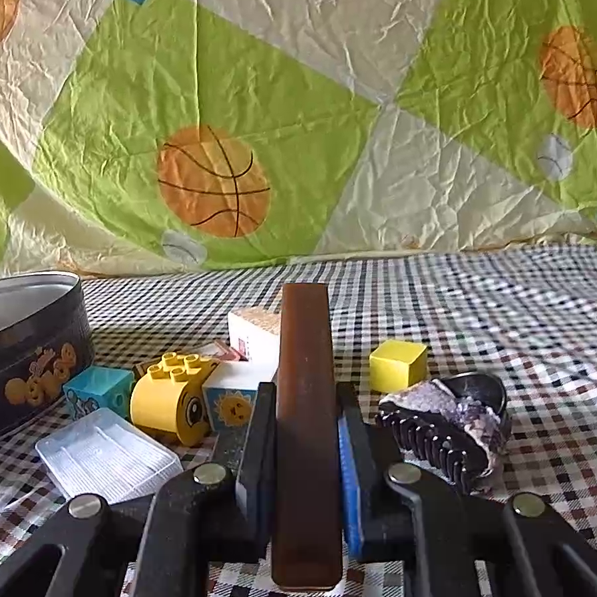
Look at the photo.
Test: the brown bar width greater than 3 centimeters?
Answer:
no
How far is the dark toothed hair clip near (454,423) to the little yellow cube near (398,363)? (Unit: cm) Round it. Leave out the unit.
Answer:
7
